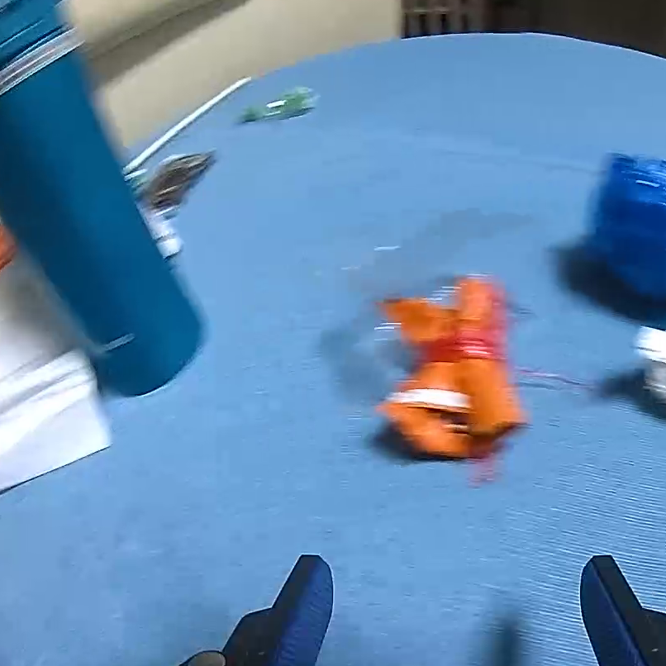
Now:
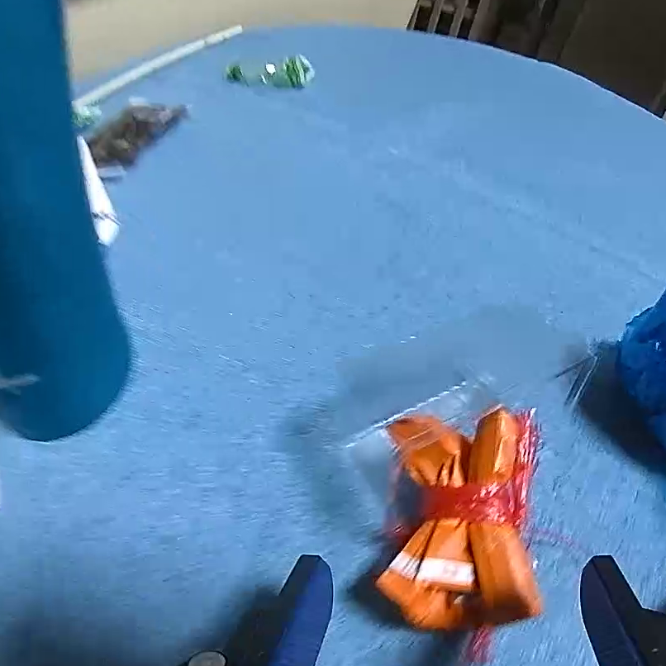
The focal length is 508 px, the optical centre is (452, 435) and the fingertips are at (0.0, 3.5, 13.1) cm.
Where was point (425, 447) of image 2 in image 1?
[415, 316]
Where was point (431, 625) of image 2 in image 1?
[436, 449]
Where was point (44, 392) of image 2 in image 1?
[137, 353]
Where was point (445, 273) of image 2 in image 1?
[437, 210]
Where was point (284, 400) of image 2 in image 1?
[320, 324]
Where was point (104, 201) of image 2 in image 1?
[164, 228]
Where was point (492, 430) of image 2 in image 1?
[465, 293]
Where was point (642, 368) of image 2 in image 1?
[596, 233]
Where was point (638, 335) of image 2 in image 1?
[591, 209]
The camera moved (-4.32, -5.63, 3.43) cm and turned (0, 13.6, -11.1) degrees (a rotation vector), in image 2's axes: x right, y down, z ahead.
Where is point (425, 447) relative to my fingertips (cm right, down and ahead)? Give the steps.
In image 1: (415, 316)
Lens distortion: small
Corrected for the turn = (415, 316) rotated by (0, -13.6, 11.1) degrees = (315, 294)
Disparity in y = 294 - 447 = -153 px
Pixels from centre = 294 - 435 = -141 px
Depth = (focal length * move down - pixels from centre * move ahead) / disparity = (508 * (-5.63) - (-141) * 3.43) / (-153) = (-2860.04 - (-483.63)) / (-153) = -2376.41 / (-153) = 15.5 cm
Right of the camera = (x - centre x) * depth / focal length = (425 - 452) * 15.5 / 508 = -0.8 cm
Down from the camera = (y - centre y) * depth / focal length = (447 - 435) * 15.5 / 508 = 0.4 cm
Offset = (right, down, depth) - fingertips = (-0.8, 0.4, 15.5) - (0.0, 3.5, 13.1) = (-0.8, -3.1, 2.4) cm
Between the fingers? no
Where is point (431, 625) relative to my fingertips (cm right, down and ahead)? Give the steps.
In image 1: (436, 449)
Lens distortion: small
Corrected for the turn = (436, 449) rotated by (0, -13.6, 11.1) degrees = (310, 434)
Disparity in y = 434 - 625 = -191 px
Pixels from centre = 434 - 435 = -1 px
Depth = (focal length * move down - pixels from centre * move ahead) / disparity = (508 * (-5.63) - (-1) * 3.43) / (-191) = (-2860.04 - (-3.43)) / (-191) = -2856.61 / (-191) = 15.0 cm
Right of the camera ≈ -0.7 cm
Down from the camera ≈ 5.9 cm
Offset = (right, down, depth) - fingertips = (-0.7, 5.9, 15.0) - (0.0, 3.5, 13.1) = (-0.7, 2.4, 1.9) cm
Between the fingers? no
